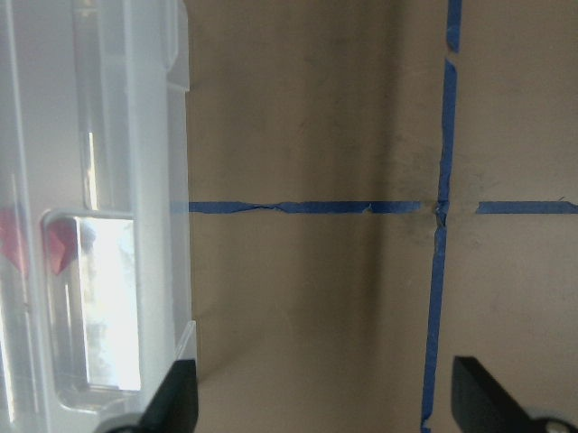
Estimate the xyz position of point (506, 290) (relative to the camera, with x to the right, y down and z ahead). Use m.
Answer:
(0.181, 0.066, 0.356)

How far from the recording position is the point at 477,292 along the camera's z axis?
0.357m

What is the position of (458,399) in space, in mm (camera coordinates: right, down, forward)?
(55, 62, 140)

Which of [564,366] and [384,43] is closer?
[384,43]

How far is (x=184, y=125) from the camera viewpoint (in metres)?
0.334

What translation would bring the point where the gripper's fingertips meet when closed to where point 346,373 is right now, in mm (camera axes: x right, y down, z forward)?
(36, 83, 215)

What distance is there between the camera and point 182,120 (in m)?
0.332

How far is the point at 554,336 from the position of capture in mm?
363

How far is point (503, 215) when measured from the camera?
13.51 inches

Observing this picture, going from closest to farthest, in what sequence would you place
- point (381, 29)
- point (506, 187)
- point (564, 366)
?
point (381, 29)
point (506, 187)
point (564, 366)

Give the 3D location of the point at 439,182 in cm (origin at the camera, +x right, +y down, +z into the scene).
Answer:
(11.8, -2.5, 33.9)

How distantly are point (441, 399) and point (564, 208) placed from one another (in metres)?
0.197

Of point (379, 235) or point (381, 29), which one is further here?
point (379, 235)

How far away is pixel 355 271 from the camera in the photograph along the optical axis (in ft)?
1.166

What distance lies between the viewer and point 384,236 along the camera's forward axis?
349 mm

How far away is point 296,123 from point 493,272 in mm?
208

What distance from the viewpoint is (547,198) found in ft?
1.114

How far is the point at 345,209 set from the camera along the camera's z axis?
345 mm

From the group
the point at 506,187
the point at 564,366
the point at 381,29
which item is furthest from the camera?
the point at 564,366

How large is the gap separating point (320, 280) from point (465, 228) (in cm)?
12.9

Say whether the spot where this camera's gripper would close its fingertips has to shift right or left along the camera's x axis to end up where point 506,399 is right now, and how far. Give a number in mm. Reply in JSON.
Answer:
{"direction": "right", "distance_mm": 48}

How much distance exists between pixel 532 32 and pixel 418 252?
190 millimetres

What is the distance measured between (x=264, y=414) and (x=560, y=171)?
330 millimetres

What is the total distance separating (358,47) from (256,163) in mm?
120

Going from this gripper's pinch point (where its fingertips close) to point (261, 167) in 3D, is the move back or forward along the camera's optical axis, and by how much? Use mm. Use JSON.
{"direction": "forward", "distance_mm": 181}

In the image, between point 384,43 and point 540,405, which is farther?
point 540,405

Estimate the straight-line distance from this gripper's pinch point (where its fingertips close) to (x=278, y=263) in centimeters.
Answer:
19.8
